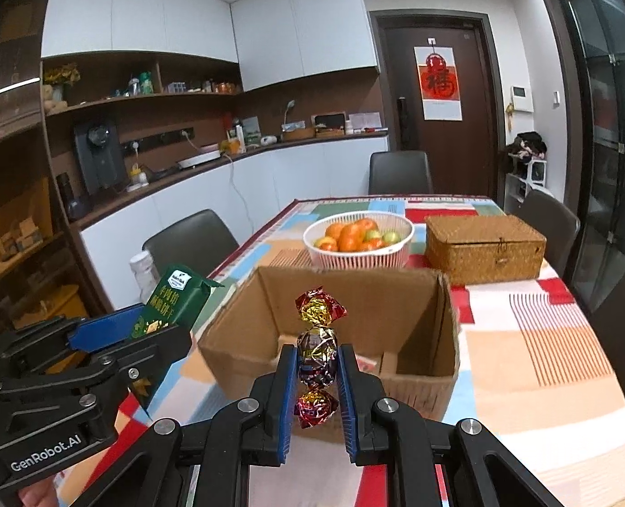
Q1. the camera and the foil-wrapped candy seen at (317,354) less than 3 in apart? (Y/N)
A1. N

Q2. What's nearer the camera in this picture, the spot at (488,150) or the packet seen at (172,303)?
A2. The packet seen at (172,303)

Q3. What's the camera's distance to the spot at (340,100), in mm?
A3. 1977 mm

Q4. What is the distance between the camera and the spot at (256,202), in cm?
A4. 188.0 cm

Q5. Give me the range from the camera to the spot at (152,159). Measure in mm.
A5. 1479 mm

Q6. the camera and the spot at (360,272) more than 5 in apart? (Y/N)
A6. Y

